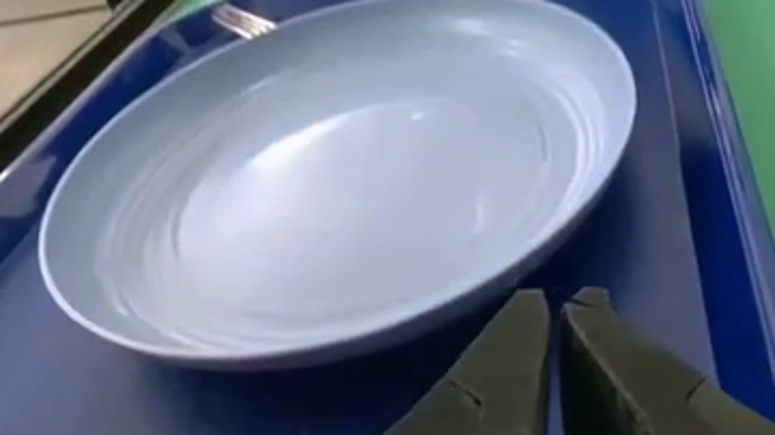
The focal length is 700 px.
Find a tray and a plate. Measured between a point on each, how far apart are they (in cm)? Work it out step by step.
Tray: pixel (48, 399), depth ≈ 24.6 cm
Plate: pixel (336, 184), depth ≈ 29.3 cm
Offset in the image plane ≈ 12.1 cm
Depth offset = 29.3 - 24.6 = 4.7 cm
Distance = √(offset in the image plane² + depth offset²) = √(12.1² + 4.7²) = 13.0 cm
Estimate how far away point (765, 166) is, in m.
0.269
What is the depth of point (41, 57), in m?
2.587
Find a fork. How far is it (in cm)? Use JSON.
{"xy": [235, 20], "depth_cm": 45.2}
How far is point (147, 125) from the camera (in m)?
0.338
